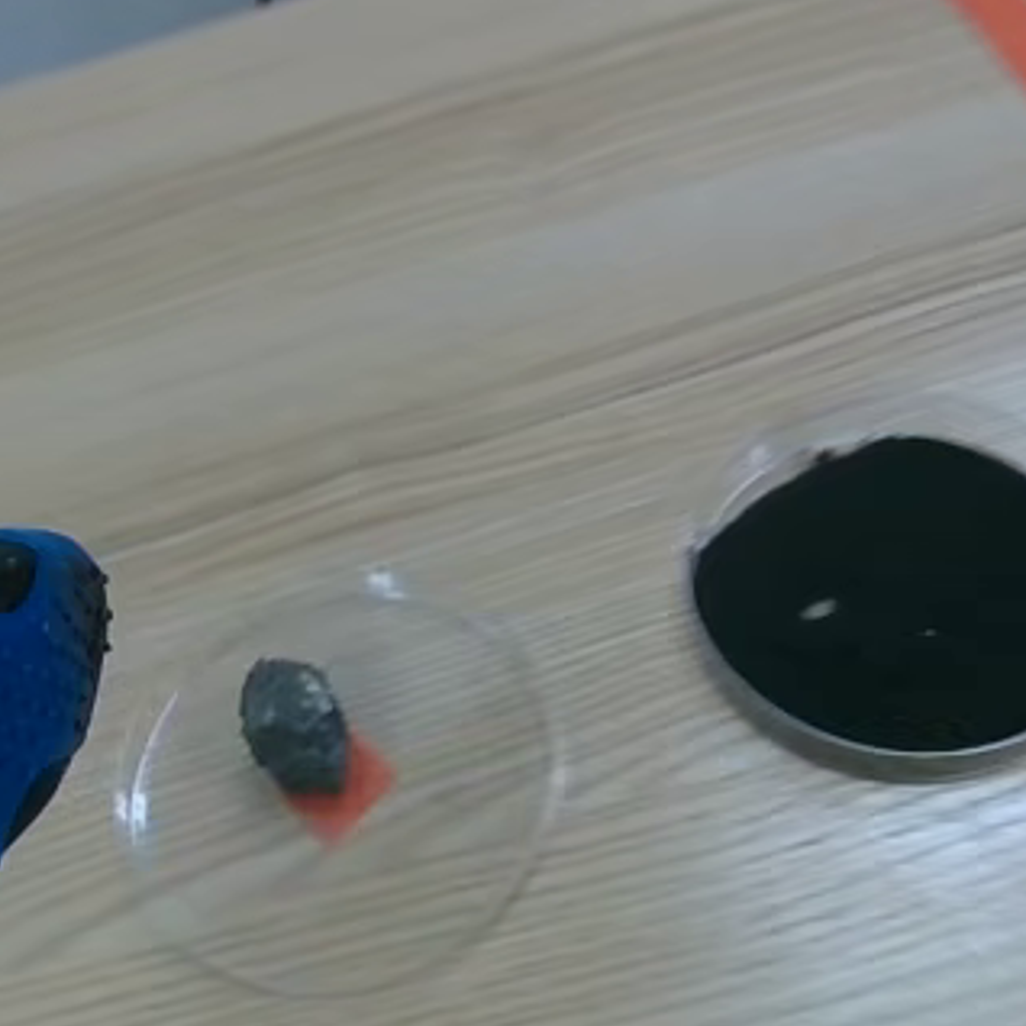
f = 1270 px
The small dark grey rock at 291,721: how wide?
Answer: 0.021 meters
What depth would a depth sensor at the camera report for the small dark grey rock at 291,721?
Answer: 0.253 meters
